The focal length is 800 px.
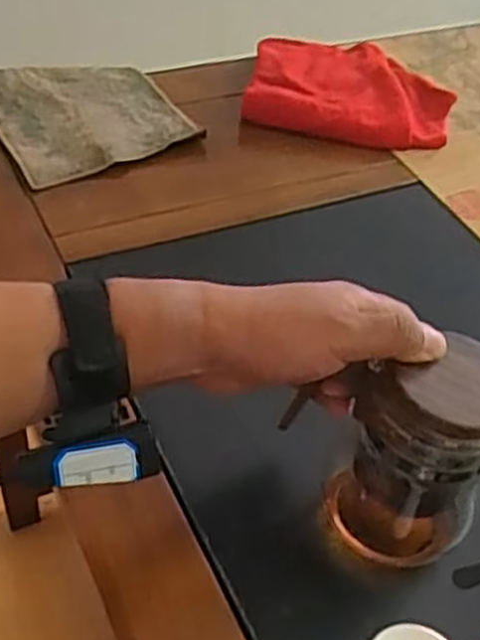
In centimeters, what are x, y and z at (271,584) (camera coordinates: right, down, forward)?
(1.9, 16.0, 48.2)

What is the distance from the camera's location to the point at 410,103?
83.1cm

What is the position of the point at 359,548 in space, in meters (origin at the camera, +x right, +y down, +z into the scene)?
(0.073, 0.140, 0.487)

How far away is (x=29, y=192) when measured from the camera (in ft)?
2.354

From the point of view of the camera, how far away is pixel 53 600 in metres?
1.186

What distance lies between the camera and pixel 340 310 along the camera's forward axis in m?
0.406

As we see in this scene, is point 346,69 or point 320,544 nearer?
point 320,544

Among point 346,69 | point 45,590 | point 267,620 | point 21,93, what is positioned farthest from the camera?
point 45,590

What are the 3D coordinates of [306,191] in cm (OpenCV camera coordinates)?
(6.3, -12.2, 75.5)

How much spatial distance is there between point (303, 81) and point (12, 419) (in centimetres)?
59.9

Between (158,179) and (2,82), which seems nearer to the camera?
(158,179)

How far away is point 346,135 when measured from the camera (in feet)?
2.661

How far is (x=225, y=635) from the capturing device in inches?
17.32

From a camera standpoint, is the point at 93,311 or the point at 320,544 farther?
the point at 320,544

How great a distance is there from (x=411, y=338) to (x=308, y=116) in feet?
1.487

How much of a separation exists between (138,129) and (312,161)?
0.175 metres

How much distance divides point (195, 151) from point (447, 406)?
463 millimetres

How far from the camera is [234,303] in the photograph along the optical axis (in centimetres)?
40.6

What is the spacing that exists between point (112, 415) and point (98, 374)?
0.040 metres

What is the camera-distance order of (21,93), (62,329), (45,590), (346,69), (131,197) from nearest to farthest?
(62,329)
(131,197)
(21,93)
(346,69)
(45,590)

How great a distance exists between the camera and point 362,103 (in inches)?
32.37

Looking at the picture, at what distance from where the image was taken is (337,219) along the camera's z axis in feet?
2.402

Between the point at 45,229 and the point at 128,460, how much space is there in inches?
12.67
